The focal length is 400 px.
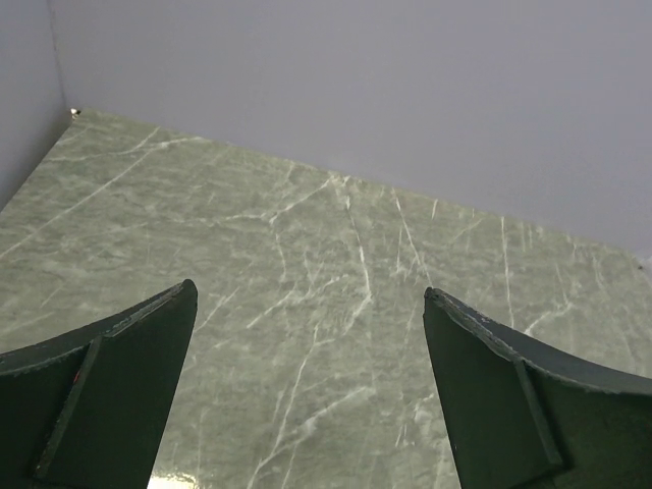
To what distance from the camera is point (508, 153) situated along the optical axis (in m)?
0.69

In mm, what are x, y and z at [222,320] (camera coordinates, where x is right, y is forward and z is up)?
(-119, 467, -86)

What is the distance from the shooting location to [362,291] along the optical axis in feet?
1.84

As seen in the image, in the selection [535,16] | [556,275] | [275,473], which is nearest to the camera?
[275,473]

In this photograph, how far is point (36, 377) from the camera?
0.07 meters

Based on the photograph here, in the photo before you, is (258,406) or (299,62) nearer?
(258,406)

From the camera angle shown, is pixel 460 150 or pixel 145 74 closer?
pixel 145 74

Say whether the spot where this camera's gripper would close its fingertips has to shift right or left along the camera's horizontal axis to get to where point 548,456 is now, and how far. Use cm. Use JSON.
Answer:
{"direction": "right", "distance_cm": 4.4}

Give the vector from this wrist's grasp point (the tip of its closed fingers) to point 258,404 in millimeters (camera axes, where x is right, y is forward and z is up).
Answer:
(-64, 269, -148)

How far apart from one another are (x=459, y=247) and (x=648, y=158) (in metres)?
0.37

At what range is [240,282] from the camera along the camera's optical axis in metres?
0.51

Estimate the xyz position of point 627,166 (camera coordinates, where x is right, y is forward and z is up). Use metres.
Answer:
(0.541, 0.704, 0.144)

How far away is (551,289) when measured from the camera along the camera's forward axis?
27.33 inches

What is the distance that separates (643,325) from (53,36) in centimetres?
106.1

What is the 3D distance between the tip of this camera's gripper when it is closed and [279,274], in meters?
0.39

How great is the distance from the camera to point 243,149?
0.68m

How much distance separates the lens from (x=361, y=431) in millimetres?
434

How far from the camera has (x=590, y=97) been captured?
60.9cm

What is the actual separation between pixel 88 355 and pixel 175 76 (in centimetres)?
60.9

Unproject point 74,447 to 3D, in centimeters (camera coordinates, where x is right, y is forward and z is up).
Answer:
(-5.0, 7.9, -4.0)

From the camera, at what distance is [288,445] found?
15.82 inches

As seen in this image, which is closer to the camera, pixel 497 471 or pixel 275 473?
pixel 497 471

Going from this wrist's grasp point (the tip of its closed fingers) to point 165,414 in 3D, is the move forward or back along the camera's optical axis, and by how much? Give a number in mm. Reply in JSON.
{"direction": "back", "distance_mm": 25}

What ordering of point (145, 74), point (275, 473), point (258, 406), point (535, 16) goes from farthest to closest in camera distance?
1. point (145, 74)
2. point (535, 16)
3. point (258, 406)
4. point (275, 473)

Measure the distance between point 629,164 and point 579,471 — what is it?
834 mm

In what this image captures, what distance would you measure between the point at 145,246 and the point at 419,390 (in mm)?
385

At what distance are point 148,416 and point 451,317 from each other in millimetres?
92
